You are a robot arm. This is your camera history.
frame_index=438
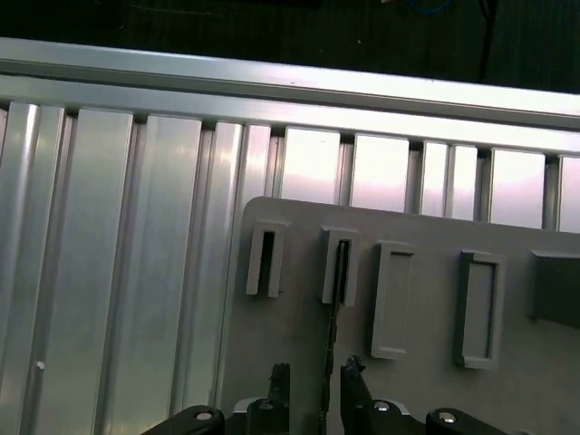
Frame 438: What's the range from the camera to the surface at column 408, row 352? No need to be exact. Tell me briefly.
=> That's 8 in.
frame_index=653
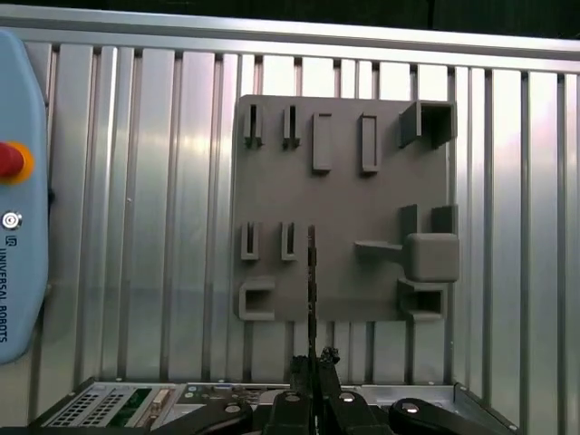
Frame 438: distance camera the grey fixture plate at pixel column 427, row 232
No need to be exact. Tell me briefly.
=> I'd estimate 8 in.
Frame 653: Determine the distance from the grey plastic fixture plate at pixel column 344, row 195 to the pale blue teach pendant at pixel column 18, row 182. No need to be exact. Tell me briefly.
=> Roughly 11 in in a straight line.
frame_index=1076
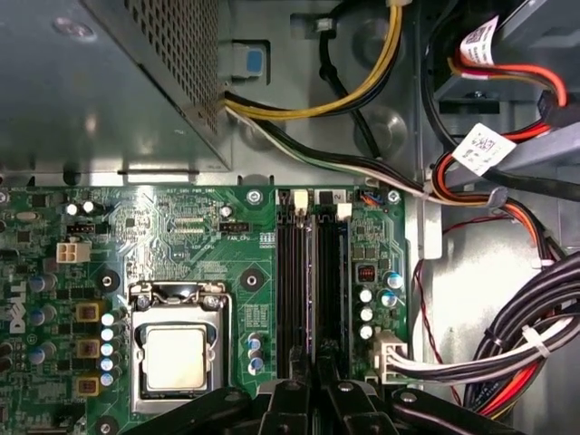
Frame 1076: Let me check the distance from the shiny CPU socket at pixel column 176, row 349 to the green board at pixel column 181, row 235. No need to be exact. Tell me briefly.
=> It comes to 2 in.
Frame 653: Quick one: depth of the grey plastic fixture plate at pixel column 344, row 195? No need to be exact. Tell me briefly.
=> Estimated at 14 in.
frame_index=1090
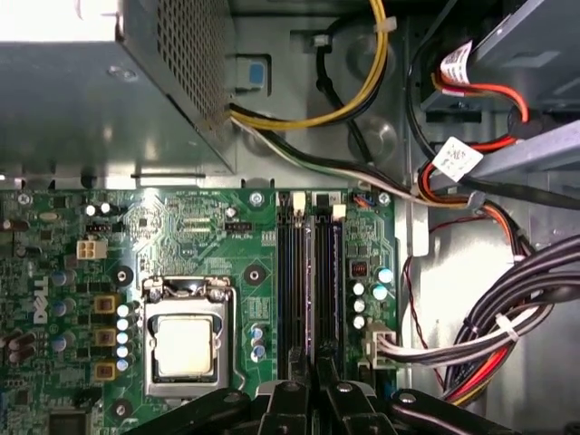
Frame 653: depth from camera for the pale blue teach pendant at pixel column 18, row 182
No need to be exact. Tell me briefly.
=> I'd estimate 12 in.
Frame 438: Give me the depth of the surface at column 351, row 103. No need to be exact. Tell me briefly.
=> I'd estimate 8 in.
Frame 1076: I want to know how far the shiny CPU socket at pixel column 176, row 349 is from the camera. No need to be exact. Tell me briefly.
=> 7 in or so.
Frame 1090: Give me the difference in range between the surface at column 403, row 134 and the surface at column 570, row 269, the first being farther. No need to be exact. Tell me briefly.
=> Around 3 in, I think.
